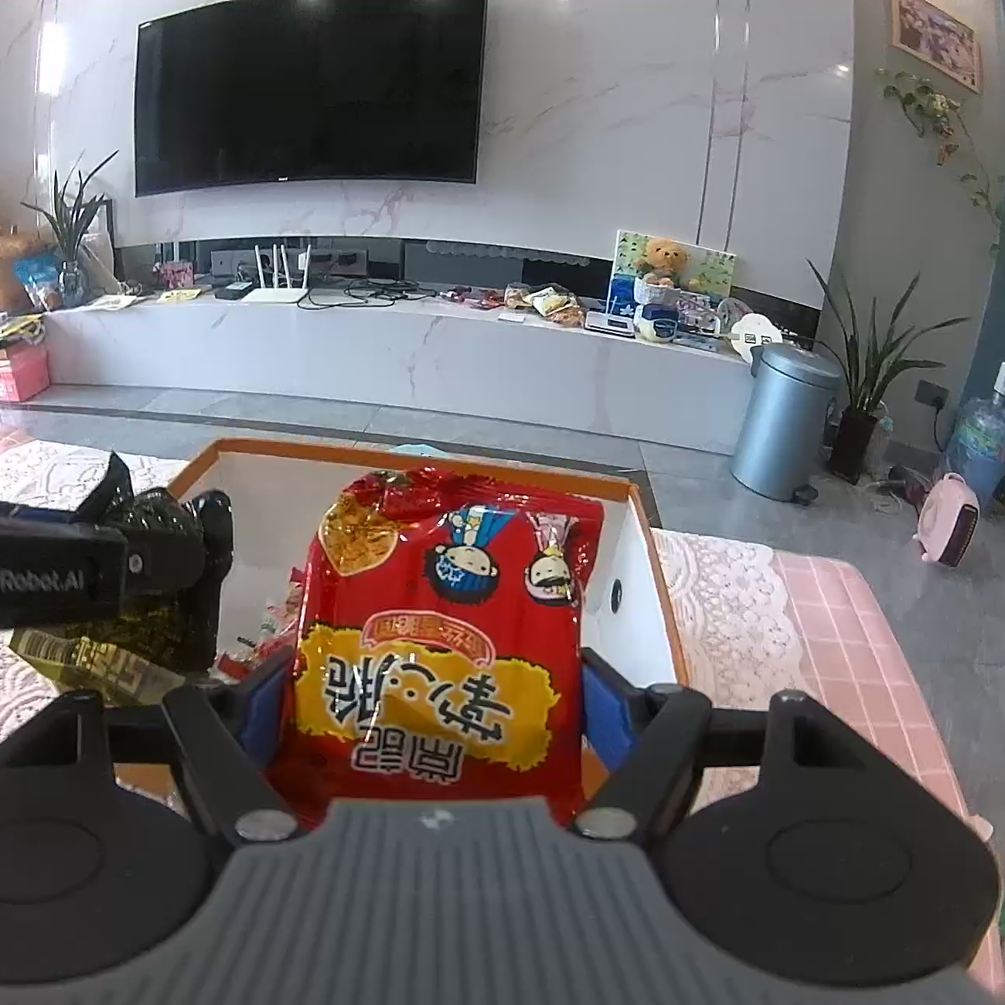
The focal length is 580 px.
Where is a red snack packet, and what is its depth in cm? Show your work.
Location: (436, 678)
Edges: (299, 640), (578, 660)
Size in the image = √((578 − 299)² + (660 − 640)²) = 280 px
Real size ≈ 6.2 cm
Depth = focal length × real size ÷ size in the image = 580 × 6.2 ÷ 280 = 12.8 cm
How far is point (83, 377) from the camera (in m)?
1.857
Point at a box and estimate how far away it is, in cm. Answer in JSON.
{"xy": [11, 375], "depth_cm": 167.6}
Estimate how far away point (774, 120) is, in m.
1.246
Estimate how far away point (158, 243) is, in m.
1.812
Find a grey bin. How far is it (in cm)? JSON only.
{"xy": [796, 385], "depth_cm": 127.2}
